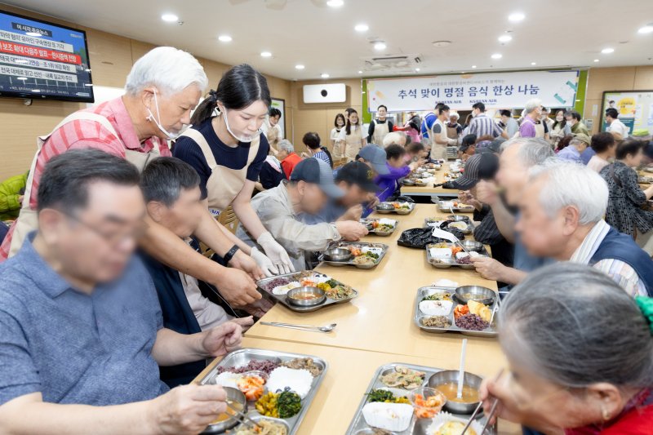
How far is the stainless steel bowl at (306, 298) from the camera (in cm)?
224.6
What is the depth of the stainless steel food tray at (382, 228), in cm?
390.7
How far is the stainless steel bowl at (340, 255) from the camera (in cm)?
297.7
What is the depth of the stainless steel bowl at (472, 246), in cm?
320.9
